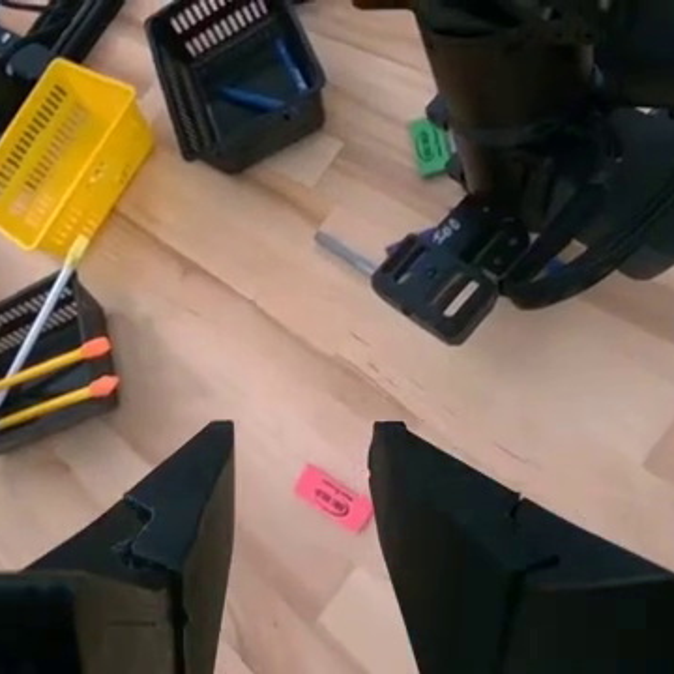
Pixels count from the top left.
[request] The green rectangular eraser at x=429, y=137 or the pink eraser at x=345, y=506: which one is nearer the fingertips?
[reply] the pink eraser
